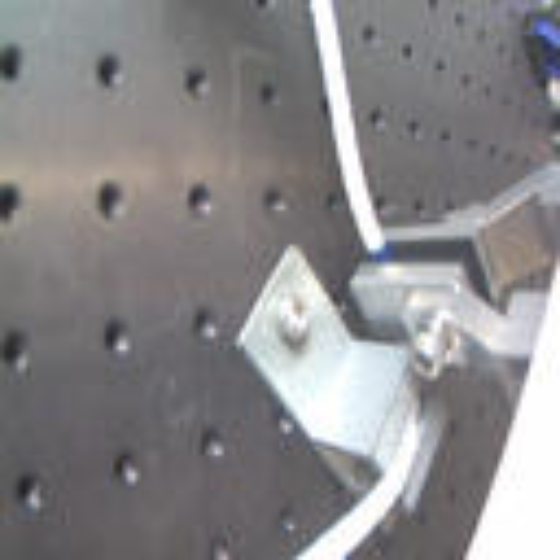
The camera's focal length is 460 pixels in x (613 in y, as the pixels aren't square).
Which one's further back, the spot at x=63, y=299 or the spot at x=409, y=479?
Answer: The spot at x=409, y=479.
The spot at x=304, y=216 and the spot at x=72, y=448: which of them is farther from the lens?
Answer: The spot at x=304, y=216.
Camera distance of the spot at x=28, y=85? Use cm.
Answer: 9.2 centimetres.
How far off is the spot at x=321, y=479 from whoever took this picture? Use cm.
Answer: 14.5 centimetres.
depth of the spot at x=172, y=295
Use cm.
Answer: 11.5 centimetres.
